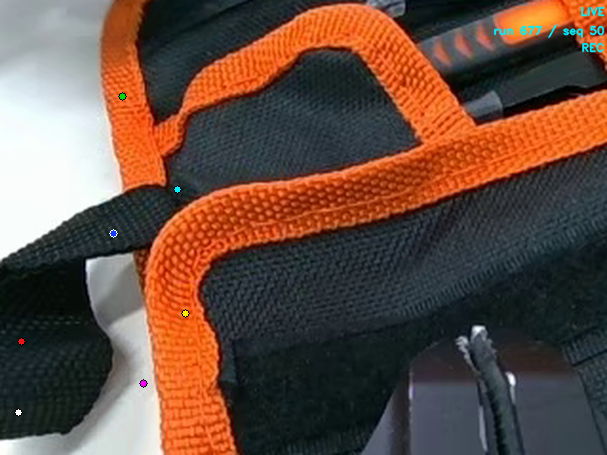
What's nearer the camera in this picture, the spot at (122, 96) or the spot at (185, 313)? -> The spot at (185, 313) is closest.
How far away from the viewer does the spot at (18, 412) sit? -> 12.6 cm, roughly.
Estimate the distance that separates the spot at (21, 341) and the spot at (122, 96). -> I'd say 5.6 cm.
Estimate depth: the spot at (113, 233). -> That's 13.4 cm.
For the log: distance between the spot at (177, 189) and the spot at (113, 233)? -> approx 1.4 cm
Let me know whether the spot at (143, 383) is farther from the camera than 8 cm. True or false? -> true
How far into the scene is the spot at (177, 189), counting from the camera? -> Roughly 14.1 cm.
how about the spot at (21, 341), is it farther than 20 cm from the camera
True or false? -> false
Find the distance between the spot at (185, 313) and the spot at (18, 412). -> Around 3.5 cm, point to point.
